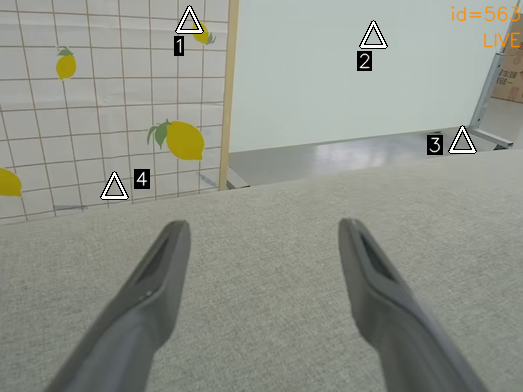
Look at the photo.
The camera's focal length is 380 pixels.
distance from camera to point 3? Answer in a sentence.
I'd say 1.500 m.

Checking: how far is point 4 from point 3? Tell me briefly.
Looks like 1.340 m.

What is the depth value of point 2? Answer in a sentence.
It's about 1.074 m away.

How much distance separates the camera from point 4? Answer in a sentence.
I'd say 0.741 m.

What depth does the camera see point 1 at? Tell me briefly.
Approximately 0.661 m.

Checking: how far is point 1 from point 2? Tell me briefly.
0.624 m or so.

